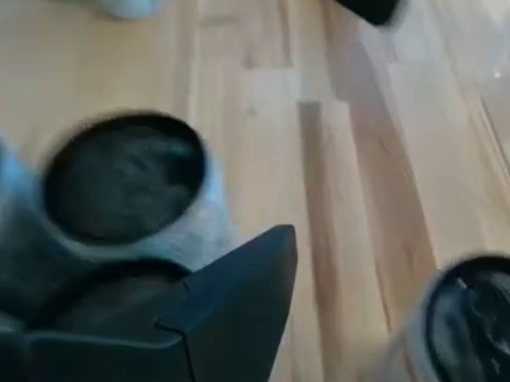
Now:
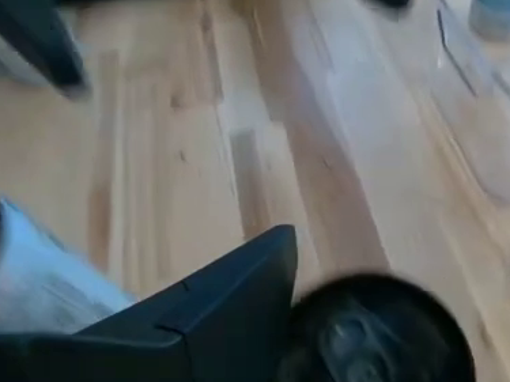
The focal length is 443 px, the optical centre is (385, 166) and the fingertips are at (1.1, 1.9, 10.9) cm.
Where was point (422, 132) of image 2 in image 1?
[470, 134]
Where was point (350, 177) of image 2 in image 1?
[403, 162]
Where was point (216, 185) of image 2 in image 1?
[283, 145]
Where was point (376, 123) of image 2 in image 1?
[430, 117]
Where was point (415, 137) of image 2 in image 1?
[464, 138]
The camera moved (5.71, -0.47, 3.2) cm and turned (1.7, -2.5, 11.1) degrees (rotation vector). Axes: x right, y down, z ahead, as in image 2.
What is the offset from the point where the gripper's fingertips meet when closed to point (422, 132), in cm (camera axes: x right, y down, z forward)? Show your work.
Same point in image 1: (470, 134)
Lens distortion: small
With the camera's turn undone = (470, 134) rotated by (-1.7, 2.5, -11.1) degrees = (483, 129)
Parallax in x = 483 - 422 = 61 px
Pixels from centre = 483 - 385 = 98 px
Depth = (focal length × move right - pixels from centre × move ahead) / parallax = (443 × 5.71 - 98 × 3.2) / 61 = (2529.53 - 313.6) / 61 = 2215.93 / 61 = 36.3 cm
Right of the camera = (x - centre x) × depth / focal length = (422 - 385) × 36.3 / 443 = 3.0 cm
Down from the camera = (y - centre y) × depth / focal length = (132 - 166) × 36.3 / 443 = -2.8 cm
Offset = (right, down, depth) - fingertips = (3.0, -2.8, 36.3) - (1.1, 1.9, 10.9) = (1.9, -4.7, 25.4) cm
Between the fingers? no
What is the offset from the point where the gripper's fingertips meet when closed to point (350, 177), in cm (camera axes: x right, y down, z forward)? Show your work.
Same point in image 1: (403, 162)
Lens distortion: small
With the camera's turn undone = (403, 162) rotated by (-1.7, 2.5, -11.1) degrees = (422, 170)
Parallax in x = 422 - 350 = 72 px
Pixels from centre = 422 - 385 = 37 px
Depth = (focal length × move right - pixels from centre × move ahead) / parallax = (443 × 5.71 - 37 × 3.2) / 72 = (2529.53 - 118.4) / 72 = 2411.13 / 72 = 33.5 cm
Right of the camera = (x - centre x) × depth / focal length = (350 - 385) × 33.5 / 443 = -2.6 cm
Down from the camera = (y - centre y) × depth / focal length = (177 - 166) × 33.5 / 443 = 0.8 cm
Offset = (right, down, depth) - fingertips = (-2.6, 0.8, 33.5) - (1.1, 1.9, 10.9) = (-3.7, -1.1, 22.6) cm
Between the fingers? no
